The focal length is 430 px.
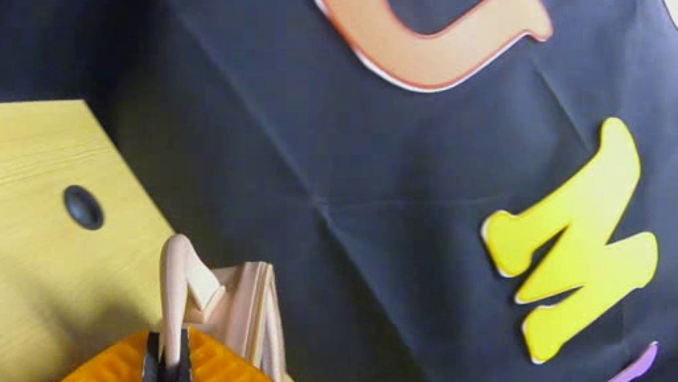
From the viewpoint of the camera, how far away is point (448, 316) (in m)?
0.536

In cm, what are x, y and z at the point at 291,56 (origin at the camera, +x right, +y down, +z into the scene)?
(-4.6, -16.7, 44.0)

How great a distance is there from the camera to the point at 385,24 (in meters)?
0.448

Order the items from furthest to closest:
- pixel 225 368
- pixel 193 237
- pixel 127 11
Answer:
1. pixel 193 237
2. pixel 127 11
3. pixel 225 368

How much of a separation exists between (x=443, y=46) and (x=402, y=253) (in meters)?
0.276

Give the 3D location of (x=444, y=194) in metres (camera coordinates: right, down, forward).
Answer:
(0.129, 0.008, 0.498)

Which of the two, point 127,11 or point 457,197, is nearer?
point 127,11

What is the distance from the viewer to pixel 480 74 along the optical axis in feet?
1.564

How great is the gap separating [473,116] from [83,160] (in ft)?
1.502

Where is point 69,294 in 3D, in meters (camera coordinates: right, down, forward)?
(-0.207, 0.103, 0.278)

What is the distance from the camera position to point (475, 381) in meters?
0.568

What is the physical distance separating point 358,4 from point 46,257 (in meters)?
0.435

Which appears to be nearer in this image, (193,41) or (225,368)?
(225,368)

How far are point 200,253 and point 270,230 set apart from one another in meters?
0.098

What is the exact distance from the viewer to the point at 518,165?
1.652ft

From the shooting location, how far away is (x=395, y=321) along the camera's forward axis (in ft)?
1.753

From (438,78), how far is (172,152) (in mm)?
330

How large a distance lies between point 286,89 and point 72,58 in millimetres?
276

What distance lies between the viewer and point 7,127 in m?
0.302

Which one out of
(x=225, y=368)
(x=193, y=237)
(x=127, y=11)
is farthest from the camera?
(x=193, y=237)

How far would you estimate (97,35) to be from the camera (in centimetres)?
40.9

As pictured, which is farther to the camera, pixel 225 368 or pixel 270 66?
pixel 270 66

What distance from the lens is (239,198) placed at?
1.576 feet
